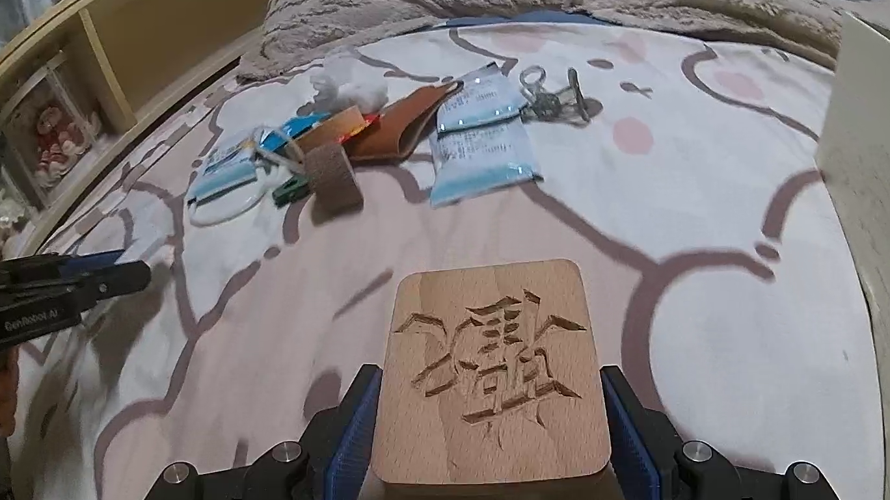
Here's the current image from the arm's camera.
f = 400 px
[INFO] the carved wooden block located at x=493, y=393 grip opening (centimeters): 6.0
